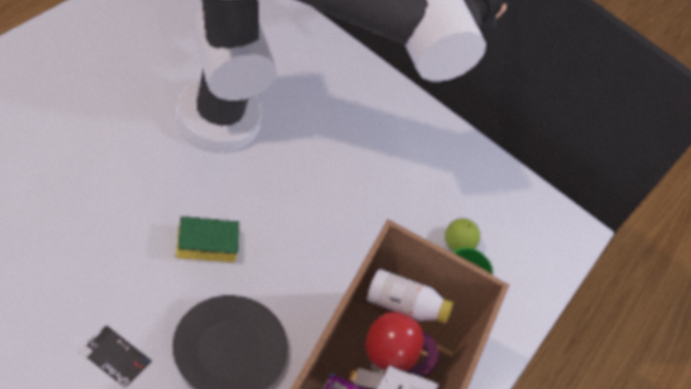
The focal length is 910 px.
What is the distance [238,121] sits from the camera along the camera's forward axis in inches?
62.11

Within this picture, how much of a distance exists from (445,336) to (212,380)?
359 millimetres

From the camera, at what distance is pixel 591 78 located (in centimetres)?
162.2

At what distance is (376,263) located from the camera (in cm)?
138.1

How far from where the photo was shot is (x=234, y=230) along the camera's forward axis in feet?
4.783

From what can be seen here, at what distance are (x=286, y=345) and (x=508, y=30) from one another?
0.719 metres

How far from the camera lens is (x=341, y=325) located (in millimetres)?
1442

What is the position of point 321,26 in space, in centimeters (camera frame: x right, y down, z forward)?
(-4.6, -33.2, 181.2)

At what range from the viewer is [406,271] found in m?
1.362

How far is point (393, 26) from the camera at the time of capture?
131.0 cm

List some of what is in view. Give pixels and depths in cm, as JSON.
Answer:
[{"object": "plate", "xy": [230, 347], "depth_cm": 137.9}, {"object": "bottle", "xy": [408, 297], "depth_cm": 126.4}, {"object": "sponge", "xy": [208, 239], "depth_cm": 143.8}, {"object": "card", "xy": [115, 356], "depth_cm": 133.6}]

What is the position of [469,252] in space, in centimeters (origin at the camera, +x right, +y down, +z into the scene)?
(20.6, 9.7, 150.3)

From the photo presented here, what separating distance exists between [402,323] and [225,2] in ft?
1.705

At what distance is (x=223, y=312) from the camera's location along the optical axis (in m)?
1.402
